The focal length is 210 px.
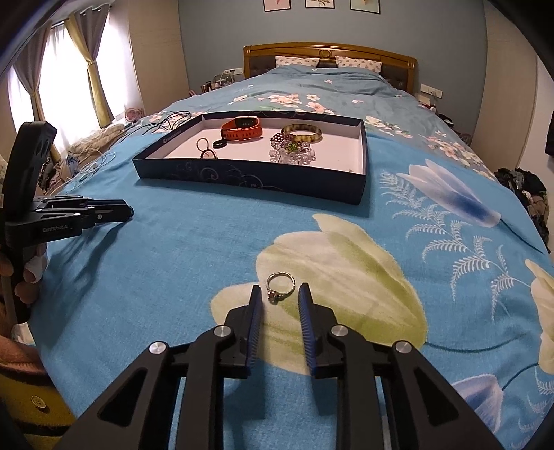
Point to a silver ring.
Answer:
(280, 286)

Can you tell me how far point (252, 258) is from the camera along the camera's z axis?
152mm

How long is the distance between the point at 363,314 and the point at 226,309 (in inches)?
3.33

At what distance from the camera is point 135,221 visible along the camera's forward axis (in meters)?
0.190

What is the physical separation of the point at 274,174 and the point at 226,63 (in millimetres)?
2731

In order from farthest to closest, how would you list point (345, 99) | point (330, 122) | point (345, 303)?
point (345, 99), point (330, 122), point (345, 303)

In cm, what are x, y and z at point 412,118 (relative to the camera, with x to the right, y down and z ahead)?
(64.3, -57.7, 74.2)

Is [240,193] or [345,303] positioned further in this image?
[240,193]

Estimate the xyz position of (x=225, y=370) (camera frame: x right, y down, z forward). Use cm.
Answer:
(-1.9, 4.6, 6.3)

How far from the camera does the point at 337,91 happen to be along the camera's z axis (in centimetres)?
105.4

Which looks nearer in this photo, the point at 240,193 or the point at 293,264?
the point at 293,264

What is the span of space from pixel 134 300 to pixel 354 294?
157 millimetres

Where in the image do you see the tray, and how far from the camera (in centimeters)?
(249, 180), 20.4 centimeters

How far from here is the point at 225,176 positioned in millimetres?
208

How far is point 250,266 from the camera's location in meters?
0.147

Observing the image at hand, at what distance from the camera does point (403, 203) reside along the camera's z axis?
0.186 meters

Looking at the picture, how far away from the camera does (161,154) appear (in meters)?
0.283

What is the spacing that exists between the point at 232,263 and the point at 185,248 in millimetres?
45

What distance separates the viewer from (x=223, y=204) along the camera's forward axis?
196 millimetres
